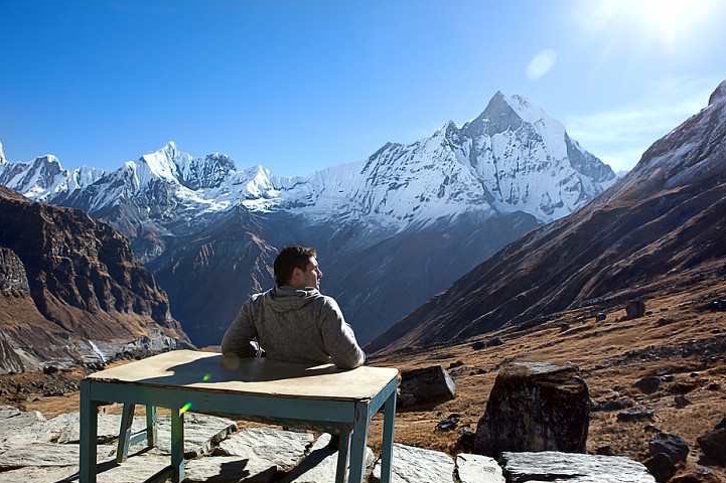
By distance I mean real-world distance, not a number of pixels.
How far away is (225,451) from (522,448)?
529 cm

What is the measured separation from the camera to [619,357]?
2155cm

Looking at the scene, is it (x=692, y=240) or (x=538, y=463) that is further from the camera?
(x=692, y=240)

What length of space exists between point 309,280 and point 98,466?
290 centimetres

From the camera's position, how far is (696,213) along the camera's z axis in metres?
76.3

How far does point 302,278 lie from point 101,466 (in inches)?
111

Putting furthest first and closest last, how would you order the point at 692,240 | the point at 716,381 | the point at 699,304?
1. the point at 692,240
2. the point at 699,304
3. the point at 716,381

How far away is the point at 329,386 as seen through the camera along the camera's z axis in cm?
332

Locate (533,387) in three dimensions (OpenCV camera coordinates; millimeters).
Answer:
(3005, 2589, 8741)

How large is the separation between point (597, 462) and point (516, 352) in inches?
1277

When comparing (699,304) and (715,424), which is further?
(699,304)

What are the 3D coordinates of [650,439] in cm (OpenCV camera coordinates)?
(474, 326, 816)

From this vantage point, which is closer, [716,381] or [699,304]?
[716,381]

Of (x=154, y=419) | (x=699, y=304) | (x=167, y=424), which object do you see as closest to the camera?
(x=154, y=419)

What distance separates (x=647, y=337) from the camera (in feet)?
90.1

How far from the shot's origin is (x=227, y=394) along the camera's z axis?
326 cm

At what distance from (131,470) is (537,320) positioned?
59.2 meters

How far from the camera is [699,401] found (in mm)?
11362

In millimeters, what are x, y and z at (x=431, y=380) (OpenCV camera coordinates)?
(2453, 4999, 17754)

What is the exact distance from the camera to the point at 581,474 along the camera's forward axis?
5.34 metres

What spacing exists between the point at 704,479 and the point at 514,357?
26847 mm

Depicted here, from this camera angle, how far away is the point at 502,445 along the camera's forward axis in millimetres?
8607

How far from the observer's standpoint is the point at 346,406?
3.03 meters
